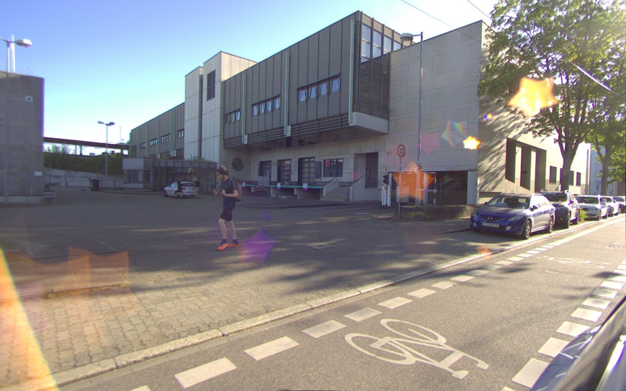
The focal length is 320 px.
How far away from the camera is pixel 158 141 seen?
59.7m

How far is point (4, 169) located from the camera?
16.9 m

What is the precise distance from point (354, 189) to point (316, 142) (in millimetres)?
9436

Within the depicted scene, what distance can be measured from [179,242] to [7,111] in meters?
16.8

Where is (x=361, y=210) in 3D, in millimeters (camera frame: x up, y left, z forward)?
(-952, -2844, 17355)

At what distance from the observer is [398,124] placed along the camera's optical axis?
81.2ft

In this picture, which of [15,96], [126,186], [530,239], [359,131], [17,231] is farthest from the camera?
[126,186]

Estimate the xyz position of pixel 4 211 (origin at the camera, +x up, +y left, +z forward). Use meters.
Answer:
(-0.77, 12.11, 12.89)

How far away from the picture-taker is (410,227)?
11.3 metres

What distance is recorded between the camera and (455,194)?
32.9 m

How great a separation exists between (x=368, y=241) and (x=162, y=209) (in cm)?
1158

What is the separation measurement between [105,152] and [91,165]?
174 inches

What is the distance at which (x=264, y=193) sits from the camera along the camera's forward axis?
111 feet

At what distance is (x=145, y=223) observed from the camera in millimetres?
10659

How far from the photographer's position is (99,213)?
1321 cm

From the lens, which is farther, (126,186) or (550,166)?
(126,186)

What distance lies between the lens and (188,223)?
10.9 m

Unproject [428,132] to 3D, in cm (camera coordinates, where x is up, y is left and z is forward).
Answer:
(407, -846, 2287)

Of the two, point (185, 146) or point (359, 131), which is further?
point (185, 146)

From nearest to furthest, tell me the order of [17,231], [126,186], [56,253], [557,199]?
[56,253] → [17,231] → [557,199] → [126,186]

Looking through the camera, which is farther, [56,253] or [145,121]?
[145,121]

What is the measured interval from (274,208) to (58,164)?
63.9 meters

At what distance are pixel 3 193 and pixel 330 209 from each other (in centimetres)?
1714
